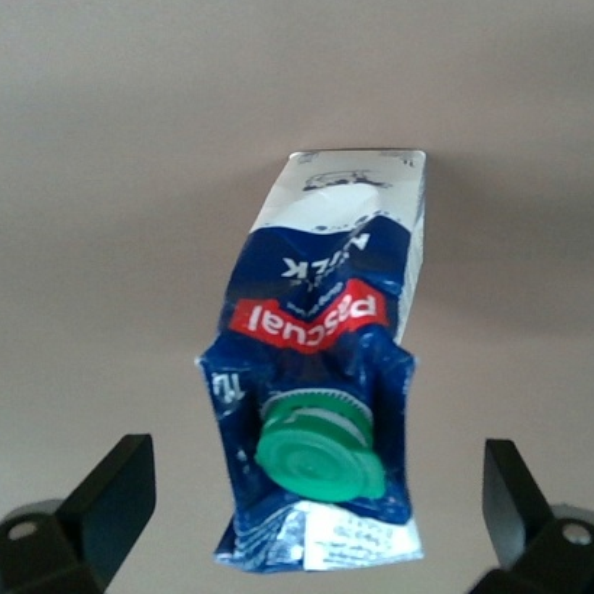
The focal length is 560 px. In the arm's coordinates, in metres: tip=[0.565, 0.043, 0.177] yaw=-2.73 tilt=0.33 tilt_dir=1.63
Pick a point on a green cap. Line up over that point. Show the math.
Green cap: at (315, 452)
Going straight down, the gripper lands at: (324, 452)
Offset right in the image ≈ 0.001 m
Offset up in the image ≈ 0.017 m
Image right, in the arm's axes = (cos(yaw), sin(yaw)) = (cos(-2.73), sin(-2.73)) = (-0.916, -0.400)
Image up, in the arm's axes = (-sin(yaw), cos(yaw)) = (0.400, -0.916)
Move = offset right × image right + offset up × image up = 0.001 × (-0.916, -0.400) + 0.017 × (0.400, -0.916) = (0.006, -0.016) m
Target = tip + move = (0.565, 0.043) + (0.006, -0.016) = (0.571, 0.027) m
Distance to move = √(0.006² + (-0.016)²) = 0.017 m
Already lined up (within 0.02 m)? 0.017 < 0.02, so yes
